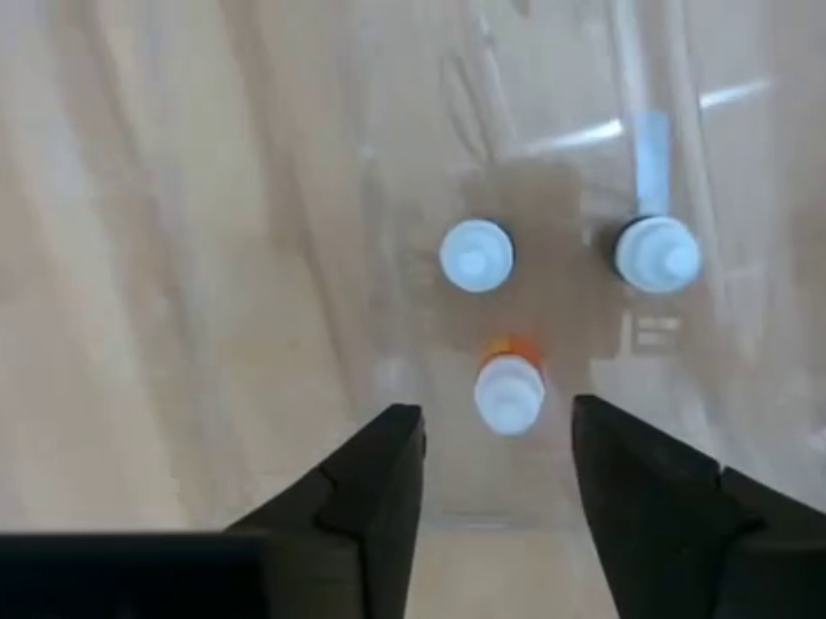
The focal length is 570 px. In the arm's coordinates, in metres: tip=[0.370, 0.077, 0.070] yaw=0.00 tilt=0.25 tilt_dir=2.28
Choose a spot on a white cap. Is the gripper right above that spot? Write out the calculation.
White cap: pixel (478, 254)
Spot straight below the gripper: (516, 337)
Error right in the image: about -0.009 m
Error up in the image: about 0.028 m
Image right, in the arm's axes = (cos(yaw), sin(yaw)) = (cos(0.00), sin(0.00)) = (1.000, 0.000)
Image up, in the arm's axes = (-sin(yaw), cos(yaw)) = (0.000, 1.000)
Move = error right * image right + error up * image up = -0.009 * (1.000, 0.000) + 0.028 * (0.000, 1.000) = (-0.009, 0.028) m
New position = tip + move = (0.370, 0.077) + (-0.009, 0.028) = (0.361, 0.105) m
Length of the move = sqrt((-0.009)^2 + 0.028^2) = 0.029 m
Lined up (within 0.02 m)? 0.029 >= 0.02, so no
